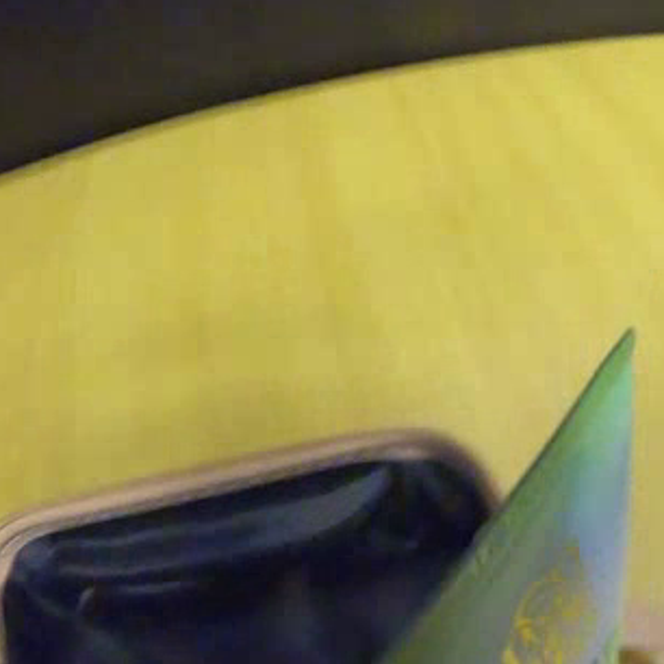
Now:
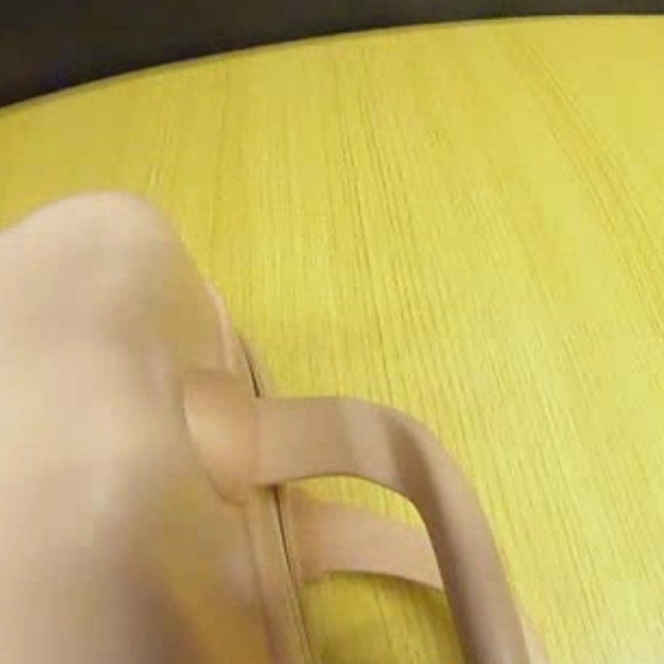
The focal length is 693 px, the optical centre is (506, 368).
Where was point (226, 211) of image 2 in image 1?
[301, 256]
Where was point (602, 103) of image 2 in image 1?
out of view
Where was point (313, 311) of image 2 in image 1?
[403, 359]
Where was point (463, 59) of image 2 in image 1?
[522, 86]
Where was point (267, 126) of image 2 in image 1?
[332, 164]
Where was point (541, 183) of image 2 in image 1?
[615, 216]
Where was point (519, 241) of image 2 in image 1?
[601, 279]
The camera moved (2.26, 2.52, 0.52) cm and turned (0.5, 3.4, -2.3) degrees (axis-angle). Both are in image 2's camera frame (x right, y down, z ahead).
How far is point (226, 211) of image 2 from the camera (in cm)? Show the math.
In image 1: (301, 256)
Lens distortion: too large to triangulate
Depth ≈ 33.8 cm
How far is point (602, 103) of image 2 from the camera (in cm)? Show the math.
In image 1: out of view, so can't triangulate
Depth ≈ 40.6 cm
